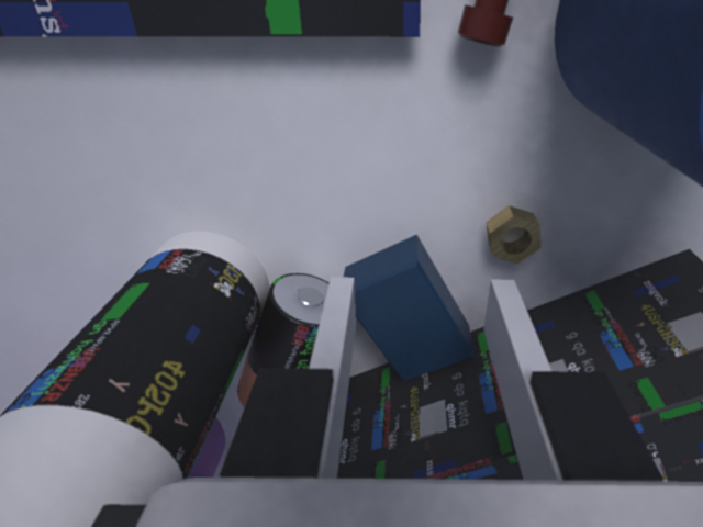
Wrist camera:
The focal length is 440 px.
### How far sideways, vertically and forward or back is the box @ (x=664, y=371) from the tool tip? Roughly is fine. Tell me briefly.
Travel 3 inches right, 1 inch down and 1 inch back.

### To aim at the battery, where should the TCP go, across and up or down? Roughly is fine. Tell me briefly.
Jog 2 inches left and 1 inch down.

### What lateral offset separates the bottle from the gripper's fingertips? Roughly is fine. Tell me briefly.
3 inches left.

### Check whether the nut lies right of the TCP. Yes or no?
yes

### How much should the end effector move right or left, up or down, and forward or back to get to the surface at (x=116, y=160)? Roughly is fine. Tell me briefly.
Should be 5 inches left, 2 inches up and 2 inches forward.

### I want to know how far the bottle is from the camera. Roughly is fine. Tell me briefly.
Maybe 5 inches.

